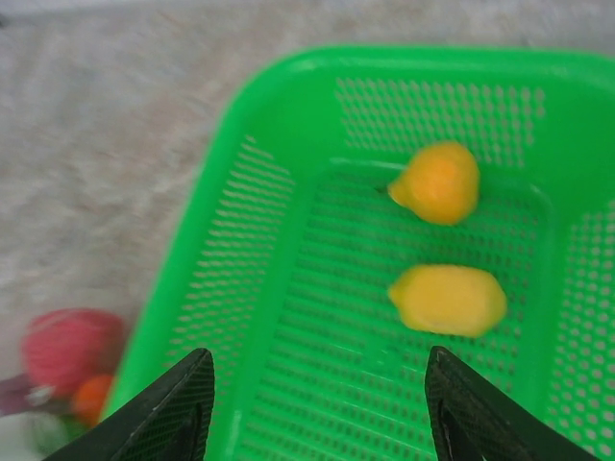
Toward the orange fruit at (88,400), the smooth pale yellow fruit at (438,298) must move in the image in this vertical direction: down.
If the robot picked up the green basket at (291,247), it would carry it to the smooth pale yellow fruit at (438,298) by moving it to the right in the frame.
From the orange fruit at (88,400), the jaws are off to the right as seen in the photo.
